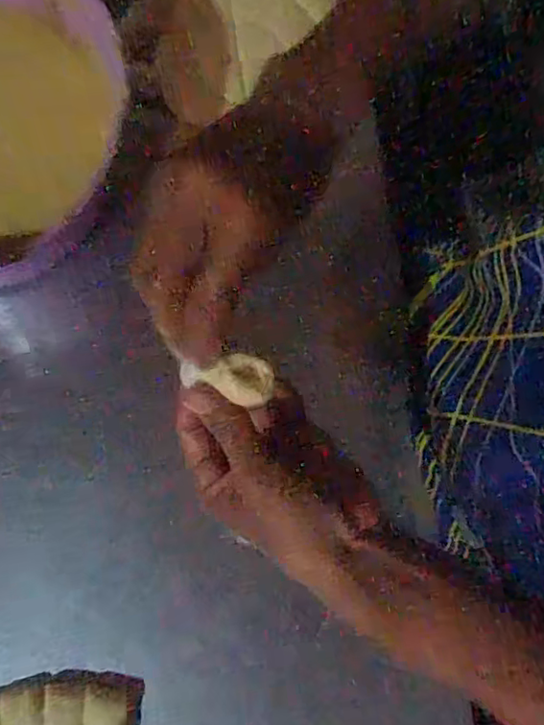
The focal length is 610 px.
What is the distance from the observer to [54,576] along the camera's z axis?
472 millimetres

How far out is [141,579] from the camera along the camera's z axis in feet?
1.548

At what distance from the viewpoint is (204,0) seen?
56.4cm

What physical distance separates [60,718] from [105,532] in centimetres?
13.5

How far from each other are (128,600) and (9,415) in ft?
0.596

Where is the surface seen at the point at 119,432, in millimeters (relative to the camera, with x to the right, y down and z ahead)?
(-130, 59, 495)

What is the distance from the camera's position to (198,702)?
0.442m

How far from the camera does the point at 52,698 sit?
1.459 ft

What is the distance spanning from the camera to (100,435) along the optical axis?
0.496 metres

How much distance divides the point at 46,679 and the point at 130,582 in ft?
0.303

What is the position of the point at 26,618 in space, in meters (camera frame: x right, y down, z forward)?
(-0.196, 0.201, 0.464)

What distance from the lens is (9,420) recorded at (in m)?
0.499

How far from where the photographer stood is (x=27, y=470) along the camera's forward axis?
0.487 metres

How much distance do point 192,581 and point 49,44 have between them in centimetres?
48.4

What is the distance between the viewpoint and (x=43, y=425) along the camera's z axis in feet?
1.639

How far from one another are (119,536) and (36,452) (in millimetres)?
99

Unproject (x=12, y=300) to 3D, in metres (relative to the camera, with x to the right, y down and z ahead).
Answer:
(-0.228, -0.052, 0.515)
